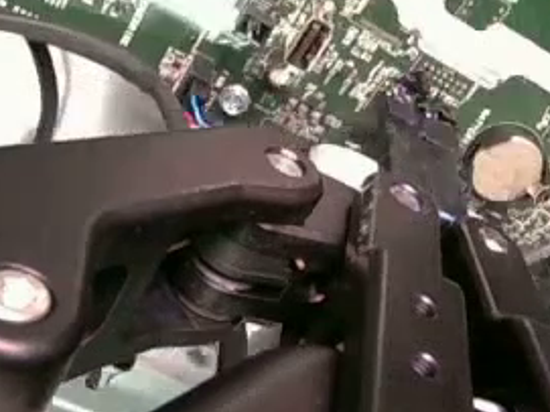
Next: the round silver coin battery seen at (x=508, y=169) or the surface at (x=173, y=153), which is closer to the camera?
the surface at (x=173, y=153)
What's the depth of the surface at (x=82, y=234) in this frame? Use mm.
83 millimetres
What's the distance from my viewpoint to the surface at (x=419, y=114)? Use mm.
162 millimetres
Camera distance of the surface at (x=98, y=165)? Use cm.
9.5 centimetres
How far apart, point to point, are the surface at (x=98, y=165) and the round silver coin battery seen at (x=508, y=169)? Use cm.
14.1 centimetres
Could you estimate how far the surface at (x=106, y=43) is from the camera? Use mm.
193 millimetres
